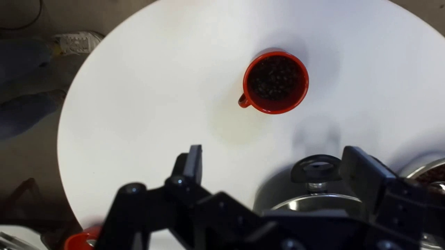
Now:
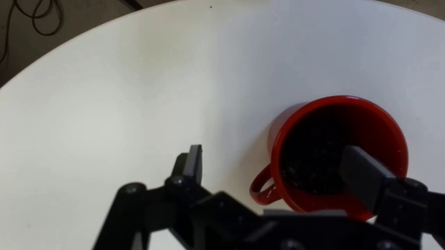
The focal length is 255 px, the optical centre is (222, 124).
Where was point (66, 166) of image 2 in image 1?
[135, 94]
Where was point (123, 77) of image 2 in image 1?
[159, 39]
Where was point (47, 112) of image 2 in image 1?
[118, 64]
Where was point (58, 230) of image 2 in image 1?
[137, 129]
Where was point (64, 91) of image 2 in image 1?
[126, 50]
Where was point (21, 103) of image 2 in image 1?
[102, 59]
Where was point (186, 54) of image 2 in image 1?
[195, 21]
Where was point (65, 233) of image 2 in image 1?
[141, 130]
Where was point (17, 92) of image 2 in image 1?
[99, 53]
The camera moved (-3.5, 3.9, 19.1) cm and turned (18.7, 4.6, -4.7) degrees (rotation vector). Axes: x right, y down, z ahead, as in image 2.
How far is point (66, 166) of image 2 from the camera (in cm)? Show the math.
Same point in image 1: (135, 94)
Lens distortion: small
With the camera's turn undone = (135, 94) rotated by (-18.7, -4.6, 4.7) degrees = (110, 170)
Parallax in x = 110 − 66 = 44 px
Pixels from centre = 110 − 222 = -112 px
Depth = (focal length × move right − pixels from centre × move ahead) ÷ parallax = (255 × (-3.5) − (-112) × 19.1) ÷ 44 = (-892.5 − (-2139.2)) ÷ 44 = 1246.7 ÷ 44 = 28.3 cm
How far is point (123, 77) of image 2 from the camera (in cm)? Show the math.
Same point in image 1: (159, 39)
Lens distortion: small
With the camera's turn undone = (159, 39) rotated by (-18.7, -4.6, 4.7) degrees = (144, 119)
Parallax in y = 119 − 77 = 42 px
Pixels from centre = 119 − 124 = -5 px
Depth = (focal length × move down − pixels from centre × move ahead) ÷ parallax = (255 × 3.9 − (-5) × 19.1) ÷ 42 = (994.5 − (-95.5)) ÷ 42 = 1090 ÷ 42 = 26.0 cm
